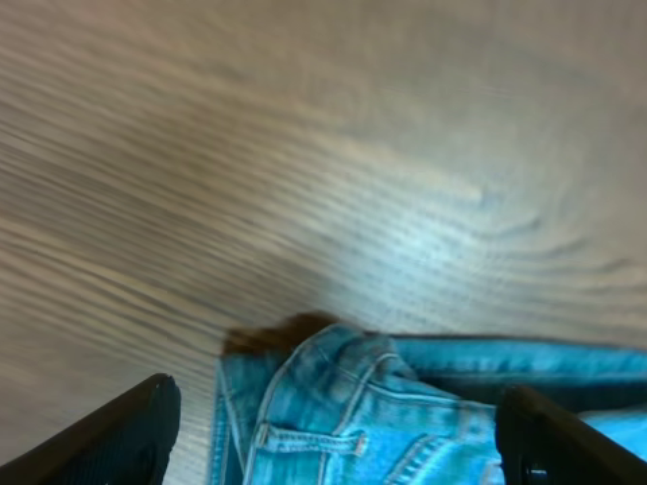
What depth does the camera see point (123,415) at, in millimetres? 74 millimetres from the camera.
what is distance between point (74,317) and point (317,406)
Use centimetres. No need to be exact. I'd say 14 centimetres.
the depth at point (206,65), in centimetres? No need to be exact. I'd estimate 24 centimetres.
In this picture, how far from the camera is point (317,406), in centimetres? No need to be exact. Point (317,406) sits about 20 centimetres away.
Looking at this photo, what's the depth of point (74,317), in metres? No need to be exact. Estimated at 0.23 metres.
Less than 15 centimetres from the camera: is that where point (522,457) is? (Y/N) Y.
